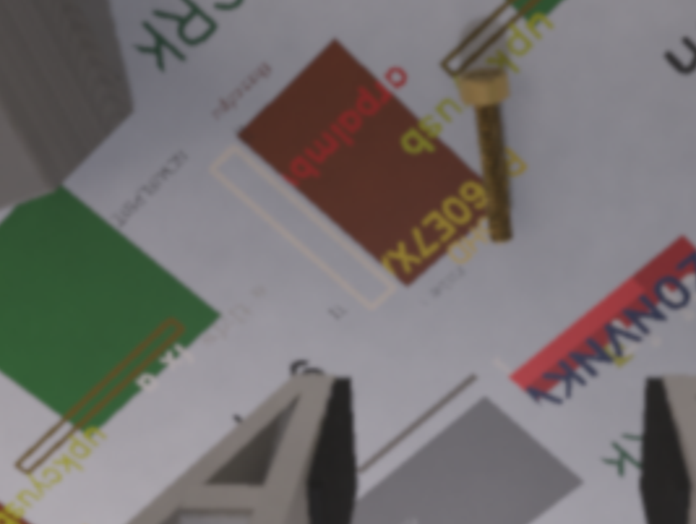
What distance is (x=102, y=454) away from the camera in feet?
0.905

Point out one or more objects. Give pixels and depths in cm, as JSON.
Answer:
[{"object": "bolt", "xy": [491, 144], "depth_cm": 21.3}]

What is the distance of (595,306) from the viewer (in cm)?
23.8

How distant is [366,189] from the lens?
230 millimetres

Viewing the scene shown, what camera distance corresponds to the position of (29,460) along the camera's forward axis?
27.9cm

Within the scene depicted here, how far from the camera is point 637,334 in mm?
241
